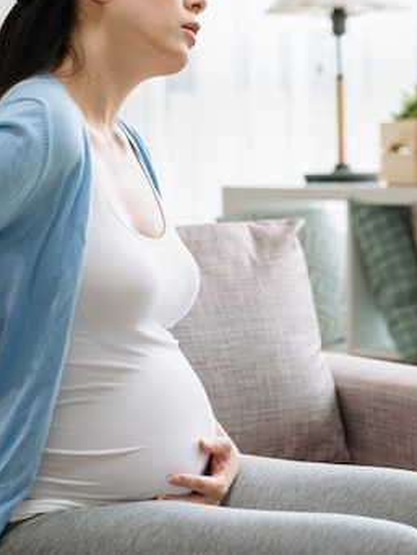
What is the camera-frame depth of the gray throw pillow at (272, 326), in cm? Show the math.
Edges: (226, 223), (274, 457)
Actual size across the line of sight ≈ 35.4 cm
Size in the image = √((274 - 226)² + (457 - 223)²) = 239 px
Focal length ≈ 1400 px
Distance = focal length × actual size / size in the image = 1400 × 35.4 / 239 = 207.4 cm
